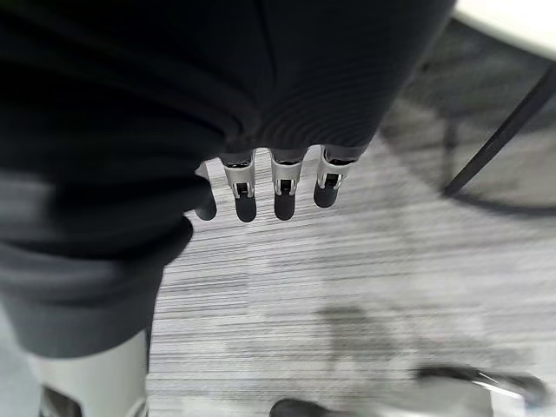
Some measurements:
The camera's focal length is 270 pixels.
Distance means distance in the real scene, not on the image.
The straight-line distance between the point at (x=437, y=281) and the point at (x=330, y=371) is 0.278m.
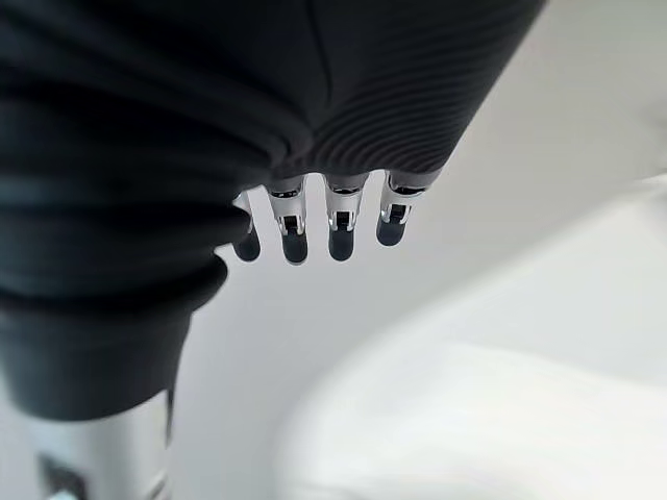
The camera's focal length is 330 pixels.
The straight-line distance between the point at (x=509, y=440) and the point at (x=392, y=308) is 0.201m.
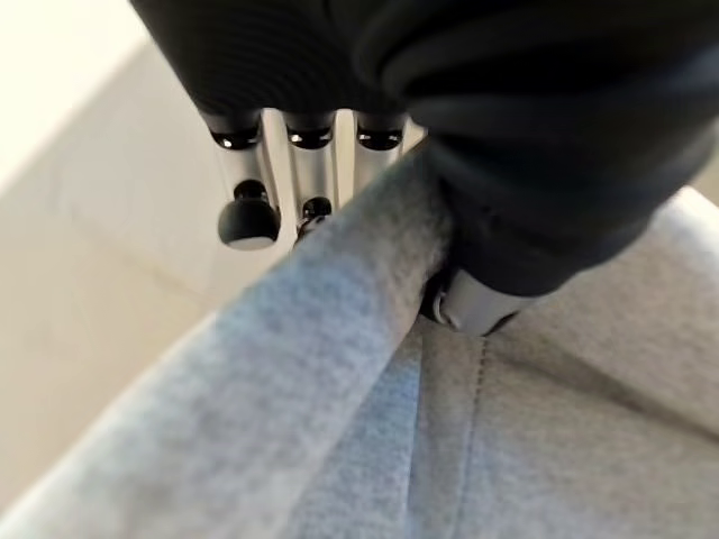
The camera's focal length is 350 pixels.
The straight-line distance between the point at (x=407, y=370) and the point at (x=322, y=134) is 0.078m.
